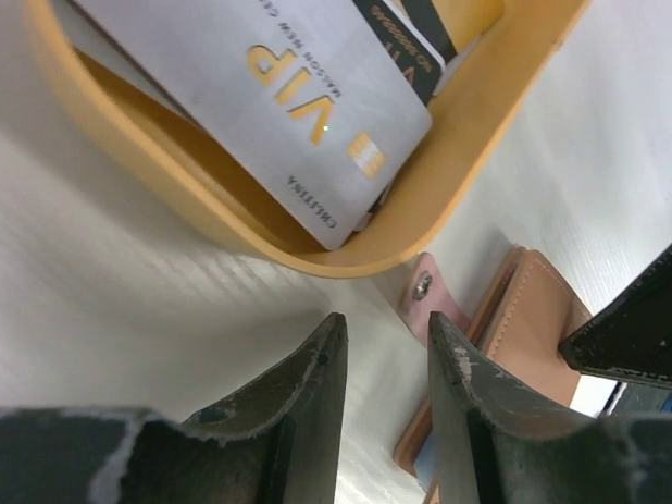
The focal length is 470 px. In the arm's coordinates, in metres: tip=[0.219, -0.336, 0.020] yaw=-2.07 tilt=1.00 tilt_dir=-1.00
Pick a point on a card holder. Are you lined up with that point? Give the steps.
Card holder: at (530, 312)
Going straight down, the gripper lands at: (363, 316)
Offset right in the picture ≈ 0.062 m
Offset up in the picture ≈ -0.003 m
Picture right, in the arm's axes = (cos(yaw), sin(yaw)) = (cos(-2.07), sin(-2.07)) = (-0.479, -0.878)
Picture up, in the arm's axes = (-sin(yaw), cos(yaw)) = (0.878, -0.479)
Move = offset right * picture right + offset up * picture up = 0.062 * (-0.479, -0.878) + (-0.003) * (0.878, -0.479) = (-0.032, -0.053) m
Goal = tip + move = (0.219, -0.336) + (-0.032, -0.053) = (0.187, -0.389) m
Length of the move = sqrt((-0.032)^2 + (-0.053)^2) = 0.062 m
Lined up (within 0.02 m)? 0.062 >= 0.02, so no
